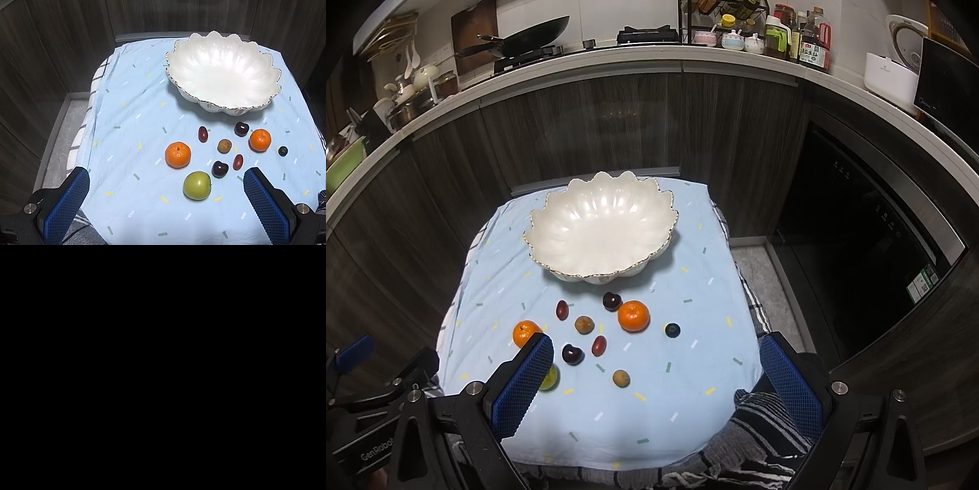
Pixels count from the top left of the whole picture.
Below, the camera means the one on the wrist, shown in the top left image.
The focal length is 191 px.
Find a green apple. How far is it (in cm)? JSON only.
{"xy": [197, 185], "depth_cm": 28.5}
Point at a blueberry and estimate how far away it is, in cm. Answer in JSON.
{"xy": [282, 151], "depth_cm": 33.9}
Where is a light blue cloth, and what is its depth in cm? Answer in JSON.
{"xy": [138, 127], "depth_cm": 40.2}
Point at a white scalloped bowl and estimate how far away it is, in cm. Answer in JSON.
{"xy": [223, 78], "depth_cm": 48.1}
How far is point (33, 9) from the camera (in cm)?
59.0
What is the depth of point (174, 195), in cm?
31.3
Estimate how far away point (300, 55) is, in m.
0.745
